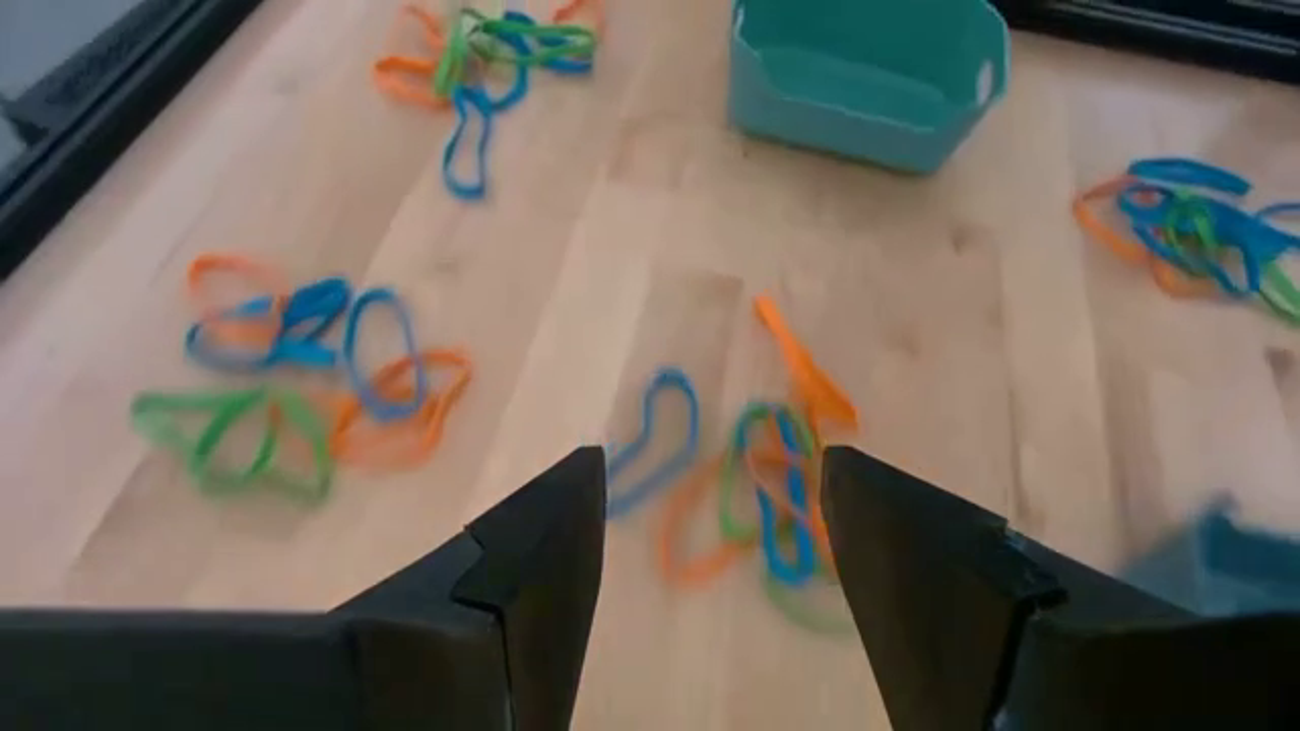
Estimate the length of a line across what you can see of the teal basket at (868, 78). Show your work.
Real span ≈ 14.9 cm
Edges: (730, 86), (1004, 86)
Span in pixels = 1004 - 730 = 274 px
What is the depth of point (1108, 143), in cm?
42.2
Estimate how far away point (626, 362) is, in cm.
31.7
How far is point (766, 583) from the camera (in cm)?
27.0
